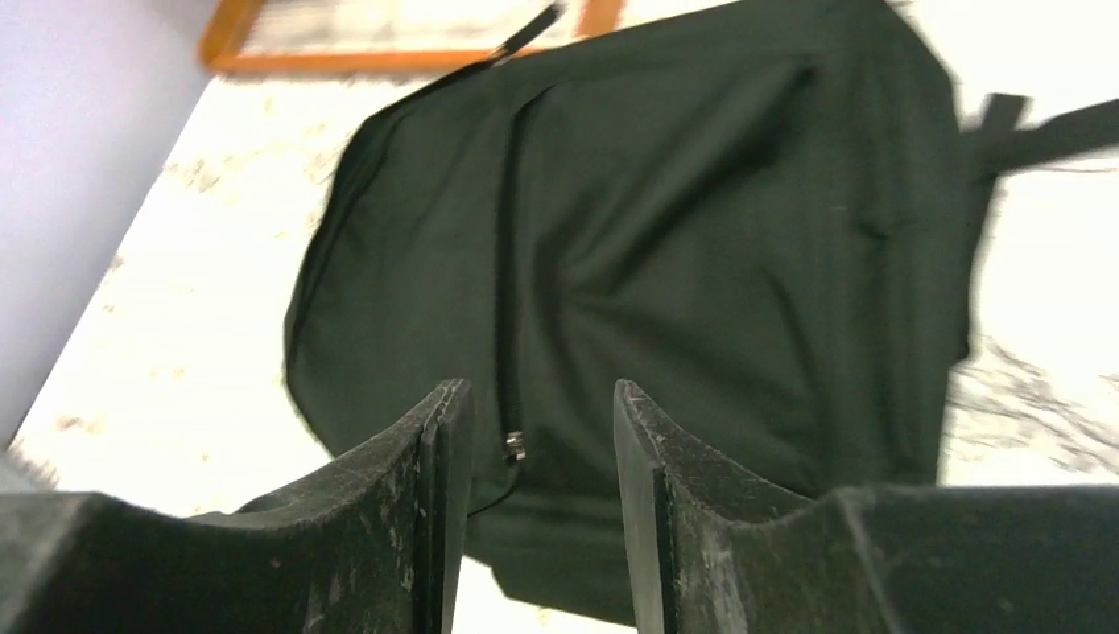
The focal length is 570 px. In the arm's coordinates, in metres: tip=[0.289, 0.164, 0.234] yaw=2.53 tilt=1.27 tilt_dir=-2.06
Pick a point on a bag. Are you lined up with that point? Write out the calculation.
Bag: at (686, 226)
Spot straight below the gripper: (693, 478)
Gap right in the picture ≈ 0.023 m
Gap up in the picture ≈ 0.113 m
Picture right, in the arm's axes = (cos(yaw), sin(yaw)) = (cos(2.53), sin(2.53)) = (-0.819, 0.574)
Picture up, in the arm's axes = (-sin(yaw), cos(yaw)) = (-0.574, -0.819)
Move = gap right · picture right + gap up · picture up = 0.023 · (-0.819, 0.574) + 0.113 · (-0.574, -0.819) = (-0.084, -0.079) m
Target = tip + move = (0.289, 0.164) + (-0.084, -0.079) = (0.205, 0.085) m
Length of the move = √((-0.084)² + (-0.079)²) = 0.115 m
Lined up (within 0.02 m)? 0.115 ≥ 0.02, so no
